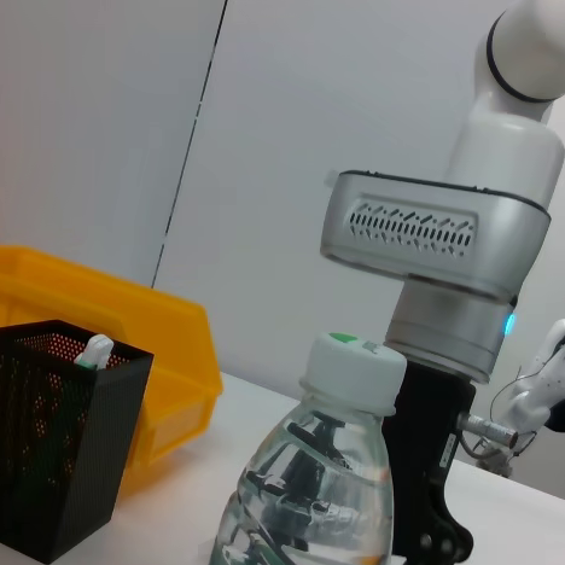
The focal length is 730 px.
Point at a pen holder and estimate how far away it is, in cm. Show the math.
Position in the image: (58, 419)
Opposite edges: (18, 549), (73, 327)
Size in the image = √((73 − 18)² + (549 − 327)²) = 229 px
True size ≈ 13.3 cm
Distance = focal length × true size / size in the image = 730 × 13.3 / 229 = 42.4 cm
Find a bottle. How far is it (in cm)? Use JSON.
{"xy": [310, 506], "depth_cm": 23.1}
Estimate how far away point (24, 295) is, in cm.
49.3
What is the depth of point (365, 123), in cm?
85.1
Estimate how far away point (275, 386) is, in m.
0.902
